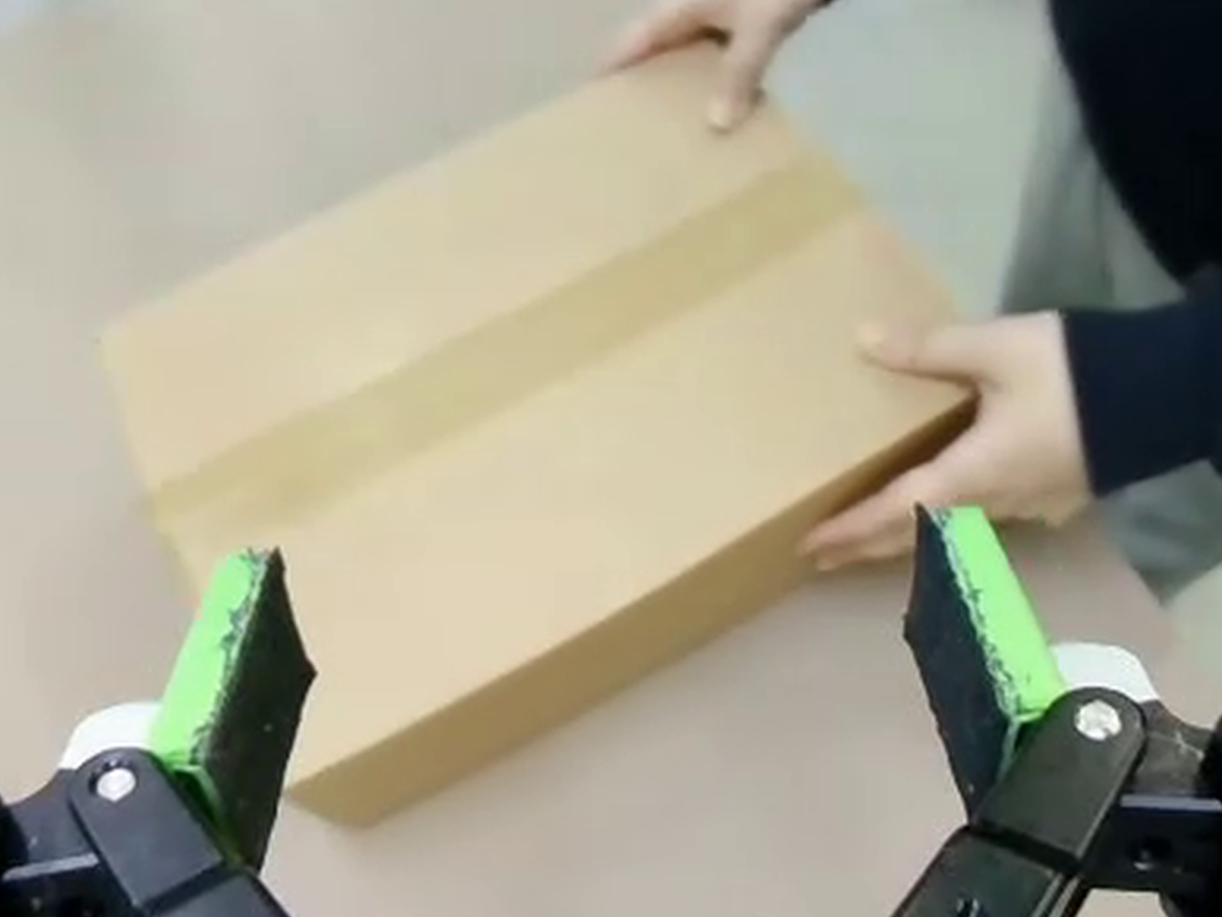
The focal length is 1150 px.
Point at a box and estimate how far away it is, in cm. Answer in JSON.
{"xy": [508, 411], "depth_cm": 47.7}
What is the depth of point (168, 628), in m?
0.554
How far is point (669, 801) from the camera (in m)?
0.476
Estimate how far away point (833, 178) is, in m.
0.527
